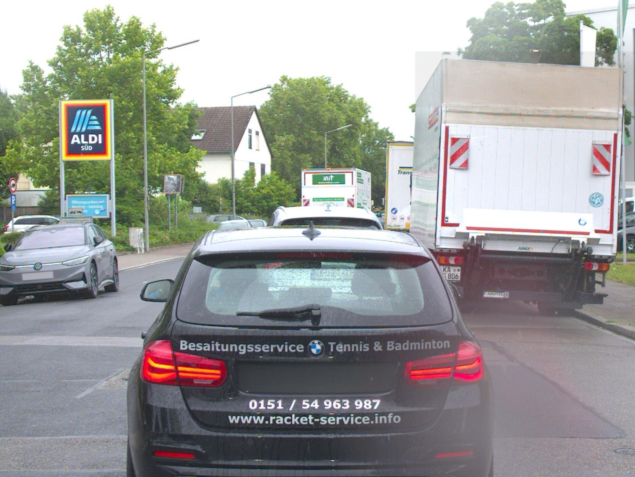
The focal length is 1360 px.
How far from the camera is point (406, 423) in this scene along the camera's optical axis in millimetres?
5808

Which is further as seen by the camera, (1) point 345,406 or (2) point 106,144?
(2) point 106,144

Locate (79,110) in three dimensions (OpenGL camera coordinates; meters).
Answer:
(-9.78, 5.23, -56.00)

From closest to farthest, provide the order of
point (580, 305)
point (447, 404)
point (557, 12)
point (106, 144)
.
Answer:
1. point (447, 404)
2. point (580, 305)
3. point (106, 144)
4. point (557, 12)

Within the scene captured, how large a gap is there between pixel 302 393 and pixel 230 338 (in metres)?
0.38

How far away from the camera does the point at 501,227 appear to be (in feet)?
62.1

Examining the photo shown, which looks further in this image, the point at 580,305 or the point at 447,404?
the point at 580,305

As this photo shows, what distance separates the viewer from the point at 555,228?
18.9m

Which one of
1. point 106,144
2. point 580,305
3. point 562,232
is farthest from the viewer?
point 106,144

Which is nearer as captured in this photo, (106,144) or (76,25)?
(106,144)

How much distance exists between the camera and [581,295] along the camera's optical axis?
19533 mm

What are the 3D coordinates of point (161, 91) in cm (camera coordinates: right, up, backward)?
(-753, 704, -6565)

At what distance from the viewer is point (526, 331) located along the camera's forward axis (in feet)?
62.0

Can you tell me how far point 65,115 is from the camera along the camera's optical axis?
2610 inches

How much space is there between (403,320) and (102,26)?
207ft

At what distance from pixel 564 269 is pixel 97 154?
1533 inches

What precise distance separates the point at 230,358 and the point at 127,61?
61.0 meters

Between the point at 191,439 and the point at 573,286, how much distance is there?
14.2 m

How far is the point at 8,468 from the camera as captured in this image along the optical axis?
27.2ft

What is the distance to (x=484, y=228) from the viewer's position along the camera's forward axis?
62.0 feet

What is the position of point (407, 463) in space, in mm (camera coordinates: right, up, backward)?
(386, -958, -5838)

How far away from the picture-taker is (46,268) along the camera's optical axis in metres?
26.0

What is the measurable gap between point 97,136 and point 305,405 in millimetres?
51199
